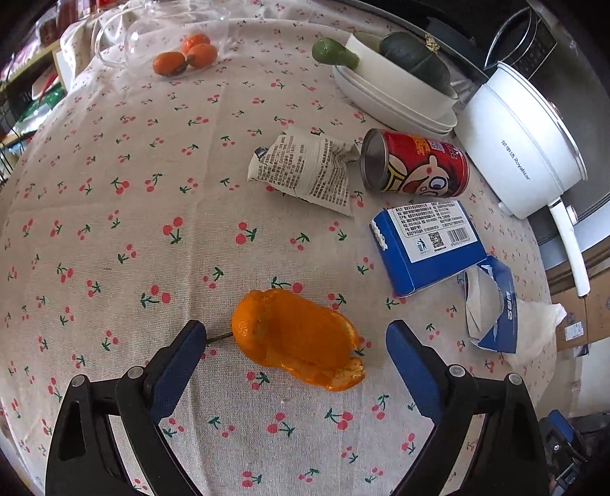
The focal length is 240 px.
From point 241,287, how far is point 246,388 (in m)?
0.056

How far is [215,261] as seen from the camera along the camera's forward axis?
0.128 metres

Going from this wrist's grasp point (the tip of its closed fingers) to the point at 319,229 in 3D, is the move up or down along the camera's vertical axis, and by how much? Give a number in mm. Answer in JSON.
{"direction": "up", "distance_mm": 53}

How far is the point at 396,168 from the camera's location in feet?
0.470

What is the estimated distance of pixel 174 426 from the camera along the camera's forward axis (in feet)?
0.290

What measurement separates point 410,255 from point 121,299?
17.7cm

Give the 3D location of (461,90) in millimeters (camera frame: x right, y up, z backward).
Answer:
(342, 350, -304)

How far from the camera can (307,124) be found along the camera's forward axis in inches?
7.51

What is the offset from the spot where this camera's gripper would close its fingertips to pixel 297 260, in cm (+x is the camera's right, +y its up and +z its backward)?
(0.0, 3.3, -1.1)

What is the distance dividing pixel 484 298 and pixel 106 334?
11.56 inches

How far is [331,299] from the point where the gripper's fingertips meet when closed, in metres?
0.024

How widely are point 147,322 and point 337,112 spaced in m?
0.248

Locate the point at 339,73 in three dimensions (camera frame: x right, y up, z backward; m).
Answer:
(0.045, 0.202, -0.195)

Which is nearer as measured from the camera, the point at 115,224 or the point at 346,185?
the point at 115,224

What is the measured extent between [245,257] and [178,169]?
0.083 m

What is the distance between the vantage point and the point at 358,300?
0.143m

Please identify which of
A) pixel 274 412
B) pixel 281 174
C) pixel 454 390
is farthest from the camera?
pixel 281 174

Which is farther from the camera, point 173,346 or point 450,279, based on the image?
point 450,279

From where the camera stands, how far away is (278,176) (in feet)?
0.436

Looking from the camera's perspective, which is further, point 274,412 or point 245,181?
point 245,181

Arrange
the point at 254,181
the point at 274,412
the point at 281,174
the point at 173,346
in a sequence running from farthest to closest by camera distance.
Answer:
1. the point at 254,181
2. the point at 281,174
3. the point at 274,412
4. the point at 173,346

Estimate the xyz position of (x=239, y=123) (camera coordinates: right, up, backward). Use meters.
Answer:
(-0.050, 0.114, -0.172)

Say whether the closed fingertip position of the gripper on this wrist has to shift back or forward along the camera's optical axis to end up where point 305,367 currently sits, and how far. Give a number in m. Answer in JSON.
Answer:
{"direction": "back", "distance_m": 0.021}

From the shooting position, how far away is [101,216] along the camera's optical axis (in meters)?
0.116

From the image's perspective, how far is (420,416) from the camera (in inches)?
4.72

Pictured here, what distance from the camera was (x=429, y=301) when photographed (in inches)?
6.01
